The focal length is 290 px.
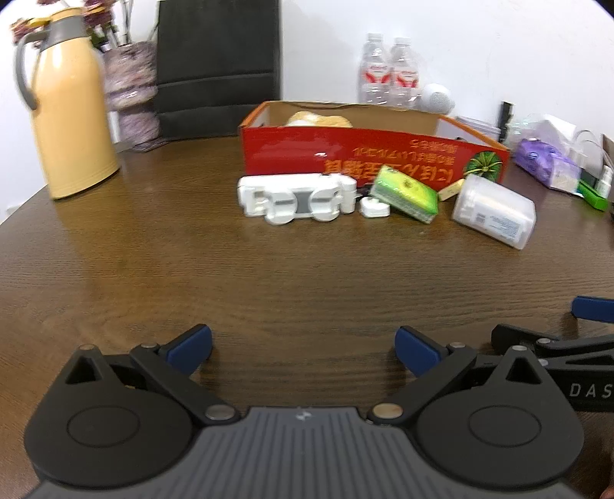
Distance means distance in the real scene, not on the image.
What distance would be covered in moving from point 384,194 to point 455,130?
0.924 feet

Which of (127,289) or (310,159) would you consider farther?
(310,159)

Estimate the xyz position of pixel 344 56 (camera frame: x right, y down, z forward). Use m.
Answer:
(0.085, -0.445, 0.514)

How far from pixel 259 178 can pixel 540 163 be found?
21.33 inches

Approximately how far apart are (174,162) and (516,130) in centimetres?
65.5

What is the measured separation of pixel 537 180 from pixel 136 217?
0.68 meters

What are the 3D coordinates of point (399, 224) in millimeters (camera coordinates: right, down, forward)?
(88, -33, 258)

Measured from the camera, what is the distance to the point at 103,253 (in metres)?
0.22

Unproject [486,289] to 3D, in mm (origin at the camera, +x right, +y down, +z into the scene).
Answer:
(140, 23, 189)

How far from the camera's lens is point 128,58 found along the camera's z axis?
1.283 ft

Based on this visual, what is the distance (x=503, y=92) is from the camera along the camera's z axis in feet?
1.69

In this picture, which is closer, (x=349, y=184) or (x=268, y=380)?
(x=268, y=380)

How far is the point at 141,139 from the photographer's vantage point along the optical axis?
0.52 meters

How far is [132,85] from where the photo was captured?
1.413 ft

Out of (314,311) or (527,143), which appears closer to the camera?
(314,311)

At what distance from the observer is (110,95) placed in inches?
16.98

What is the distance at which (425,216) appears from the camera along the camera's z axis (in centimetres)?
25.6

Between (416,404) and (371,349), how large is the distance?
3.66 inches

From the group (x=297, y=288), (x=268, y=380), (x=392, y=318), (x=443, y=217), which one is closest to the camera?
(x=268, y=380)

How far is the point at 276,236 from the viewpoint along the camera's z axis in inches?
9.40

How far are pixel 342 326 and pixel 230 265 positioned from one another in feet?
0.31

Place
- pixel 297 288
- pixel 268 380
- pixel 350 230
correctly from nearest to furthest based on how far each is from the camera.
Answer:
1. pixel 268 380
2. pixel 297 288
3. pixel 350 230

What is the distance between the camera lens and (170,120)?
49.1 cm
